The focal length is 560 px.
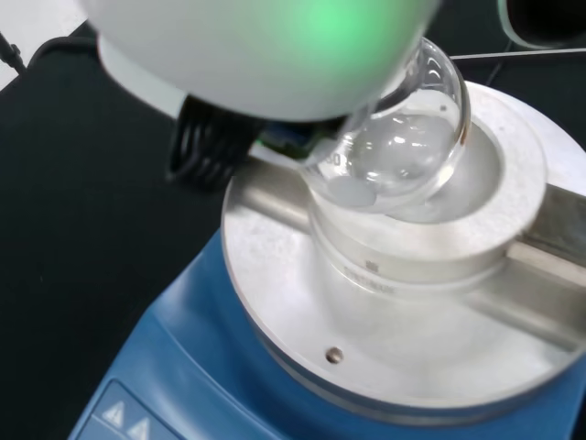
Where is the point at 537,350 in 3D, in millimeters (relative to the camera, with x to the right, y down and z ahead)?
(74, 40, 173)

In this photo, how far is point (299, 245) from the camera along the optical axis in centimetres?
19.9

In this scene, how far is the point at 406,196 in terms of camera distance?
158mm

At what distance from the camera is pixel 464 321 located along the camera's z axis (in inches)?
7.04

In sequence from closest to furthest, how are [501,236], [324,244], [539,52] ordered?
[501,236] < [324,244] < [539,52]

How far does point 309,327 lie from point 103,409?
0.292 feet

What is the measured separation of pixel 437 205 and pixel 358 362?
0.055 m

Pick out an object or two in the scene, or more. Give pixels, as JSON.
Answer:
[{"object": "flask", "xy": [403, 137]}]

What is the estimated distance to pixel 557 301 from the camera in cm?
17.8

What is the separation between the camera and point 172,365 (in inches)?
8.30

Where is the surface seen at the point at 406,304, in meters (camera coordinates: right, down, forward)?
(0.036, 0.027, 0.183)

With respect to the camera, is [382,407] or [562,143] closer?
[382,407]

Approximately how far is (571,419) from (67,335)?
23.2 cm

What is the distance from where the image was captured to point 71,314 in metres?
0.294

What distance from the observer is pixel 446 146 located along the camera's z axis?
0.153 meters

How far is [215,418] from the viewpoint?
0.200 meters

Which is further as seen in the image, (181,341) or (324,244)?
(181,341)

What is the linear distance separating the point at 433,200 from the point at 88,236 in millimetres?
217
